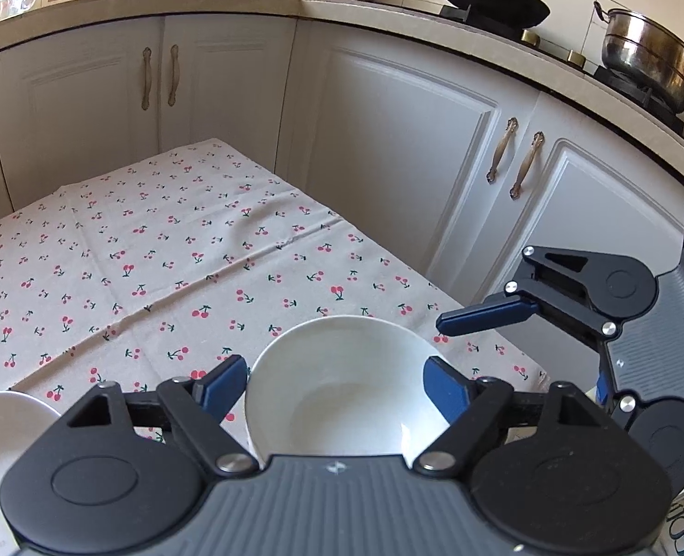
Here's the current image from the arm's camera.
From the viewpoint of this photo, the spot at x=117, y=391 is 0.083 meters away.
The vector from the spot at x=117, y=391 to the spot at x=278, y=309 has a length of 0.218 meters.
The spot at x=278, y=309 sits 0.301 meters from the camera.
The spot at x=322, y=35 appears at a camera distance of 0.705 meters.
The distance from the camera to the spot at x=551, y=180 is 0.528 meters.
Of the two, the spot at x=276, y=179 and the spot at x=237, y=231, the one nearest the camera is the spot at x=237, y=231.
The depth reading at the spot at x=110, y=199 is 0.367 meters.
